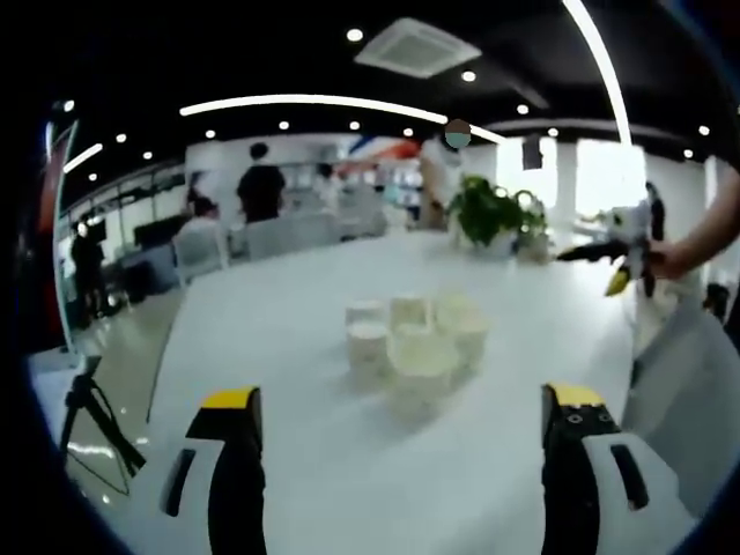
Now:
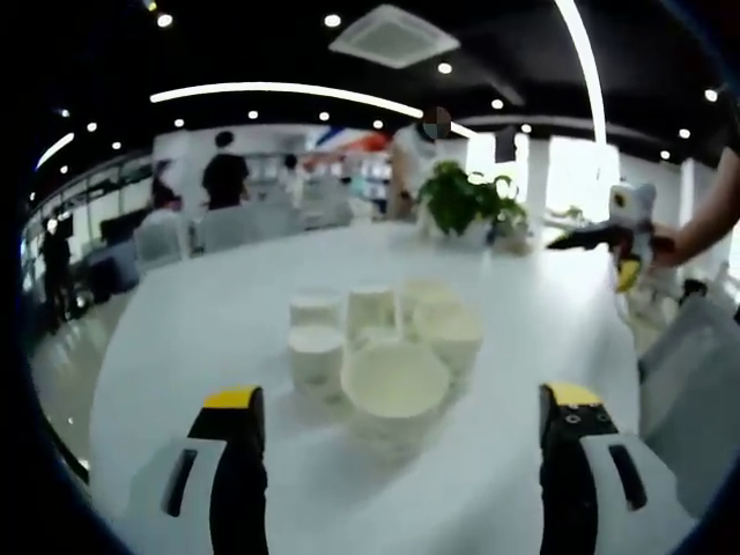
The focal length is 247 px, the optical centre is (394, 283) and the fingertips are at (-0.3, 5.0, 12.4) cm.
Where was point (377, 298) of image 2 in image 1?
[413, 303]
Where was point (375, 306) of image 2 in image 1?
[412, 309]
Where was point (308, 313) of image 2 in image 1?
[360, 313]
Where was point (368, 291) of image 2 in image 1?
[406, 297]
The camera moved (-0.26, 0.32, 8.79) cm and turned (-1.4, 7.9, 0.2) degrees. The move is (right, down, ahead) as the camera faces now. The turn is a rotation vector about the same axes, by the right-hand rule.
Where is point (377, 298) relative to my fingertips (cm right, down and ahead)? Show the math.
Match in image 1: (413, 303)
Lens distortion: small
With the camera's turn undone = (413, 303) rotated by (1.4, -7.9, -0.2) degrees = (379, 297)
Parallax in x = 379 - 377 = 2 px, too small to triangulate
Depth by eye ≈ 29.1 cm
Right of the camera = (x - centre x) * depth / focal length = (377 - 394) * 29.1 / 247 = -2.0 cm
Down from the camera = (y - centre y) * depth / focal length = (298 - 283) * 29.1 / 247 = 1.8 cm
Offset = (right, down, depth) - fingertips = (-2.0, 1.8, 29.1) - (-0.3, 5.0, 12.4) = (-1.7, -3.2, 16.7) cm
Is that point where the fingertips would close? no
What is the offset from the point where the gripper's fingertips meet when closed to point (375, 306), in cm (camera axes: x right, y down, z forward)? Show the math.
Match in image 1: (412, 309)
Lens distortion: small
With the camera's turn undone = (412, 309) rotated by (1.4, -7.9, -0.2) degrees = (378, 303)
Parallax in x = 378 - 375 = 3 px, too small to triangulate
Depth by eye ≈ 29.0 cm
Right of the camera = (x - centre x) * depth / focal length = (375 - 394) * 29.0 / 247 = -2.2 cm
Down from the camera = (y - centre y) * depth / focal length = (306 - 283) * 29.0 / 247 = 2.7 cm
Offset = (right, down, depth) - fingertips = (-2.2, 2.7, 29.0) - (-0.3, 5.0, 12.4) = (-1.9, -2.3, 16.6) cm
Is that point where the fingertips would close? no
